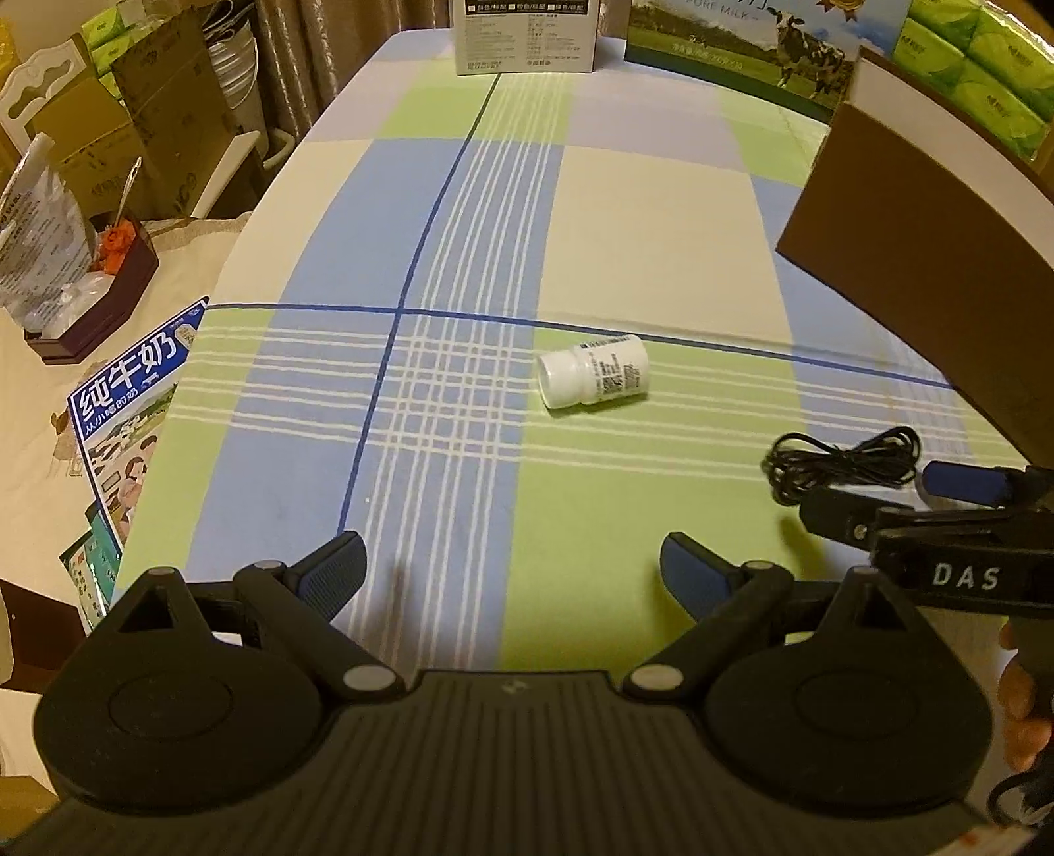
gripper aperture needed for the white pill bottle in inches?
1.1
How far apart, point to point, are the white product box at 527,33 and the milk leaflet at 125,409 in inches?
21.4
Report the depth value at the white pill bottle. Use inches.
8.2
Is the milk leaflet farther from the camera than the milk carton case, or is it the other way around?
milk leaflet
